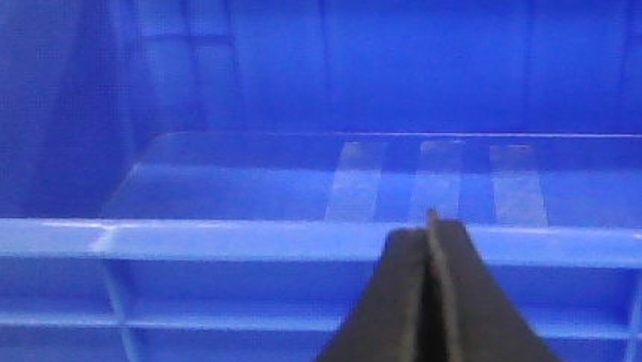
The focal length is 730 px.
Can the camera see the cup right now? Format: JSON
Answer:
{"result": false}
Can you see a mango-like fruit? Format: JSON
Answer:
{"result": false}
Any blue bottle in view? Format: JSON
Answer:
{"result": false}
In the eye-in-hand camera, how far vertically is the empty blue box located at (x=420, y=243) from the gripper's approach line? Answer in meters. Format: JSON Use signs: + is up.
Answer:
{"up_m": 0.012}
